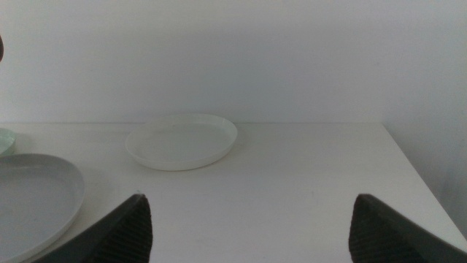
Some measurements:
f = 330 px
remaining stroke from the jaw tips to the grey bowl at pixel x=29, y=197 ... 11 inches
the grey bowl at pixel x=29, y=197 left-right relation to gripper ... left
